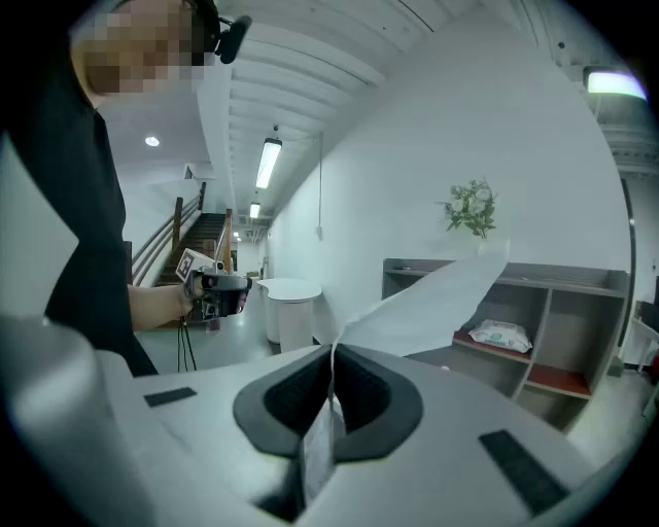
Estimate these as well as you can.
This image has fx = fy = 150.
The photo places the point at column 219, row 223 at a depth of 3.94 m.
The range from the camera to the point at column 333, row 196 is 1.37 m.
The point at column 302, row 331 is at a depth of 1.14 m.
